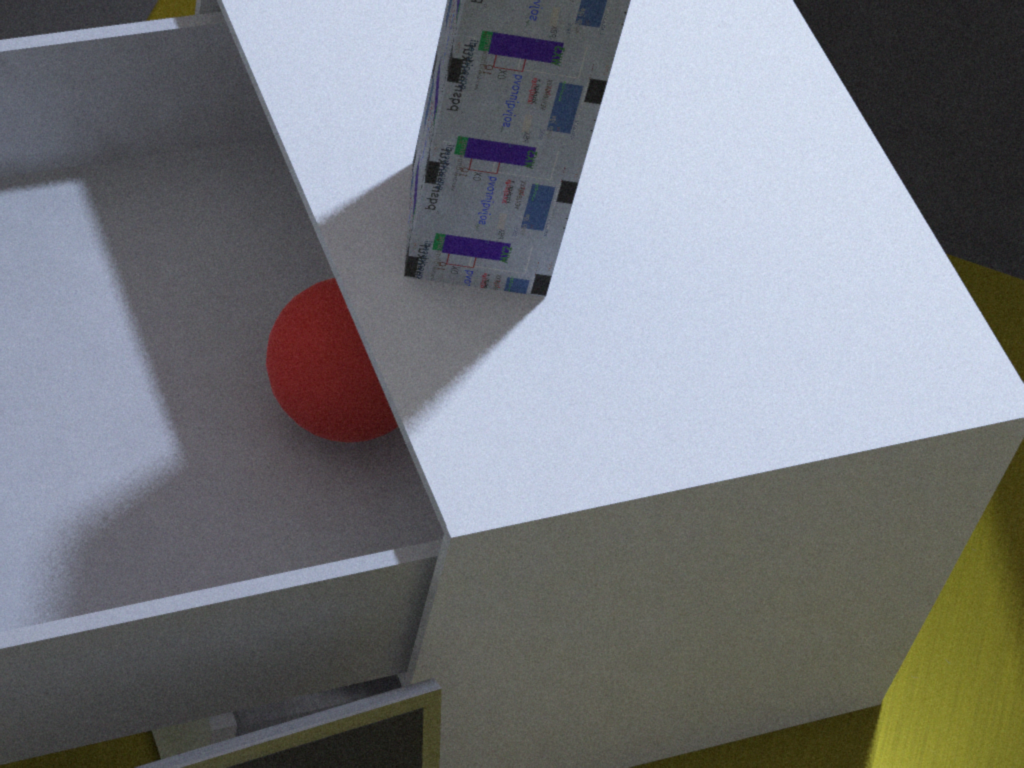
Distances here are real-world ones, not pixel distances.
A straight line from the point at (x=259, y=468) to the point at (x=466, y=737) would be 0.17 meters long.
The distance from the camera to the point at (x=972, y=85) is 1.88 meters.
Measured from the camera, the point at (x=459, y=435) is 1.16 meters away.
